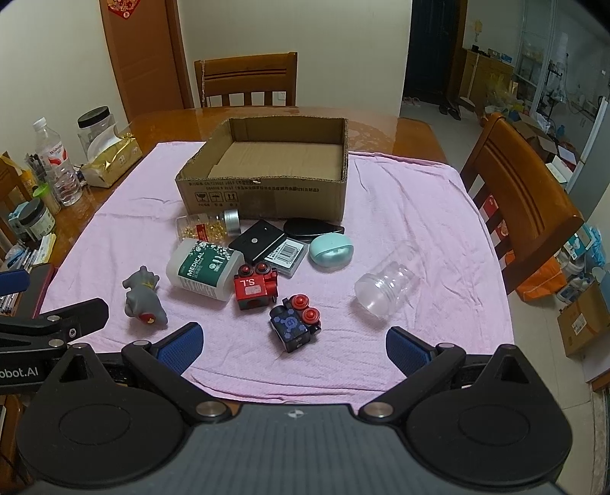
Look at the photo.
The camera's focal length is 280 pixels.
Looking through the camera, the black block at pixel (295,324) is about 28.8 centimeters away.
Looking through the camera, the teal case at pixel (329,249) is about 35.9 centimeters away.
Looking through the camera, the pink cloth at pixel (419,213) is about 42.3 centimeters away.
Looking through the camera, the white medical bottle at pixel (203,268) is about 31.9 centimeters away.
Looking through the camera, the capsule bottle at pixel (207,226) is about 37.2 centimeters away.
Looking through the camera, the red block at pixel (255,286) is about 31.9 centimeters away.
